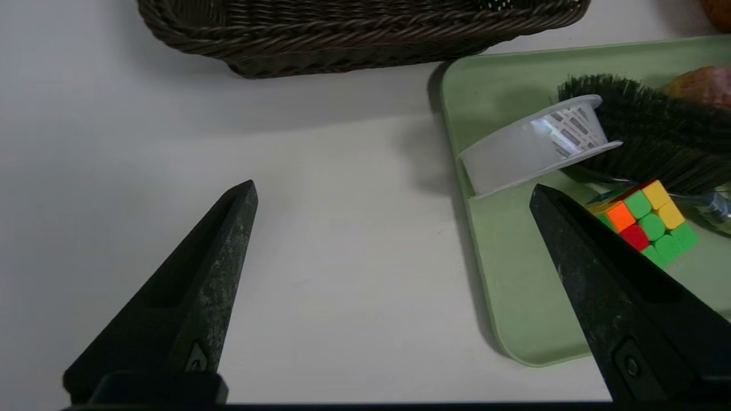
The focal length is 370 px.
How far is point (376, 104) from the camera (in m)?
0.325
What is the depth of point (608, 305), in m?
0.084
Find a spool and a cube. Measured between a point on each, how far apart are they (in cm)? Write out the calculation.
Spool: at (537, 149), depth ~ 22.7 cm
Cube: at (646, 220), depth ~ 26.9 cm
Offset in the image plane ~ 11.0 cm
Depth offset = 26.9 - 22.7 = 4.2 cm
Distance = sqrt(offset in the image plane**2 + depth offset**2) = sqrt(11.0**2 + 4.2**2) = 11.8 cm
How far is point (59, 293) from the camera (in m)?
0.264
